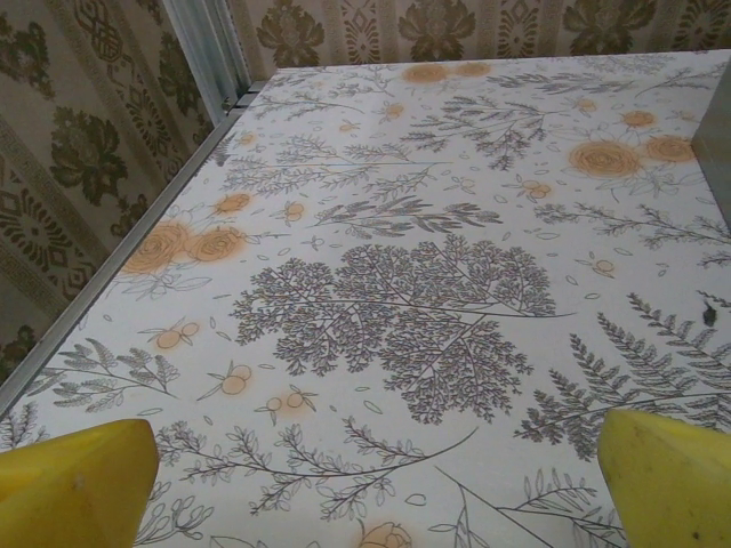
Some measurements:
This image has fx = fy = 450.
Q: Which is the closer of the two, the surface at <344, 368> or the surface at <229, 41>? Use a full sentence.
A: Checking the surface at <344, 368> against the surface at <229, 41>, the one with less depth is the surface at <344, 368>.
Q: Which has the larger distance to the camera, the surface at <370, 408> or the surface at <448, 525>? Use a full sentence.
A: Of the surface at <370, 408> and the surface at <448, 525>, the camera is farther from the surface at <370, 408>.
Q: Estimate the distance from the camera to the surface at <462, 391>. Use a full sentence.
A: Seen from the camera, the surface at <462, 391> lies at a depth of 180 mm.
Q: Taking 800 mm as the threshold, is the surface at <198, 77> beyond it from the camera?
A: nope
